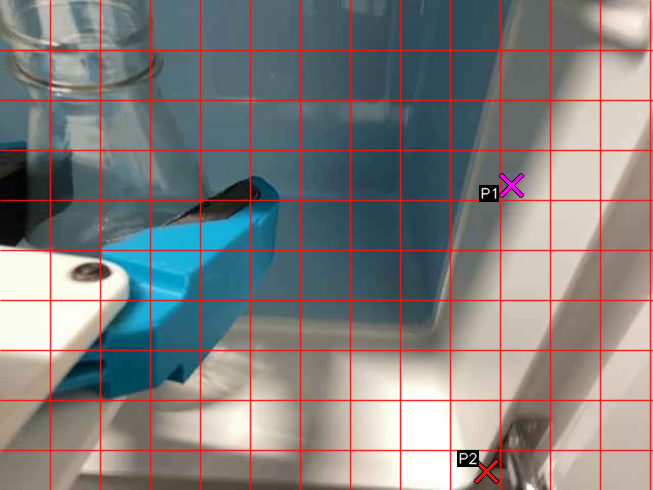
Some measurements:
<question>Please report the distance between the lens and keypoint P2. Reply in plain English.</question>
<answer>Close to 16.6 centimeters.</answer>
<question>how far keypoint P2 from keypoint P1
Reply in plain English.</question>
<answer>About 10.5 centimeters, straight-line.</answer>
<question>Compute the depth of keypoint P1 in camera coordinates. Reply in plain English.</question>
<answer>The camera is 14.7 centimeters from keypoint P1.</answer>
